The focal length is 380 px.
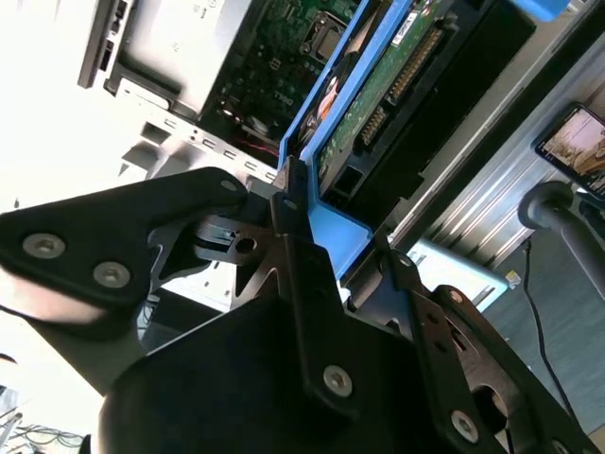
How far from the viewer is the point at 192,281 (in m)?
0.655

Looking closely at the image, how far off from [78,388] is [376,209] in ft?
0.343

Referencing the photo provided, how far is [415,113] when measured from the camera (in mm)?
119

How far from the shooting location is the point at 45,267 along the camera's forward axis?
6.4 cm

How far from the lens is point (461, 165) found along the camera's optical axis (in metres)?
0.359

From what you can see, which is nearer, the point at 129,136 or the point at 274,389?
the point at 274,389

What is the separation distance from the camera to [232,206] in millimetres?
104

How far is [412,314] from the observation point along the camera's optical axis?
97 mm

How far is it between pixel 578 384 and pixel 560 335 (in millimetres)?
475

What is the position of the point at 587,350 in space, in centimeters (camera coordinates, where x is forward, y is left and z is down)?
(194.4, -150.2, 65.8)

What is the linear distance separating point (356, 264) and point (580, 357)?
245.7 centimetres

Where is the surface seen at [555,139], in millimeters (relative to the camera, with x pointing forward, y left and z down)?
(506, -347, -117)

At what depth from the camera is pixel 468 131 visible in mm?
366

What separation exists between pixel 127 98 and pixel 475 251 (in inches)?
21.72

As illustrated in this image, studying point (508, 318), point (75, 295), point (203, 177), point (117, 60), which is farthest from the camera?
point (508, 318)

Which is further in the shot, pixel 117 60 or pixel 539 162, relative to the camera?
pixel 539 162

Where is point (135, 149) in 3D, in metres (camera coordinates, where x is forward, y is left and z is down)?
(0.517, 0.230, -0.104)

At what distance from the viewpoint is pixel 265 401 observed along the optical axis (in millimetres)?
63

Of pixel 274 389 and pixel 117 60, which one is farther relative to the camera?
pixel 117 60

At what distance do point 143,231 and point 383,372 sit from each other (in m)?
0.060

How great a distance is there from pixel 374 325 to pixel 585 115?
1.844ft

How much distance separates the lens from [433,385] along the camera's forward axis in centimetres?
7.5

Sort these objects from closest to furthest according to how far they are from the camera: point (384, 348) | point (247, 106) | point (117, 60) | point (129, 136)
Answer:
point (384, 348), point (117, 60), point (247, 106), point (129, 136)
